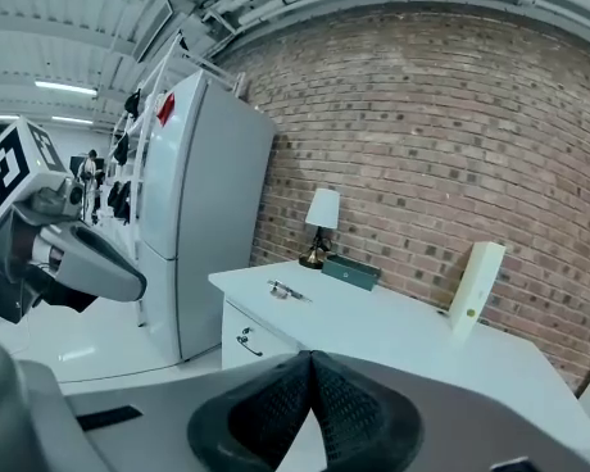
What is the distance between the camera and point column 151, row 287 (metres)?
0.970 metres
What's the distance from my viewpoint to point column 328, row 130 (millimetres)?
1017 millimetres
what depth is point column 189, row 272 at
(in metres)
0.917 metres
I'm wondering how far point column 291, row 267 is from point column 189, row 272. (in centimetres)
52.9 centimetres
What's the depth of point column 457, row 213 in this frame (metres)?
0.666 metres
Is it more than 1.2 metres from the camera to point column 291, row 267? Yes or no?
No
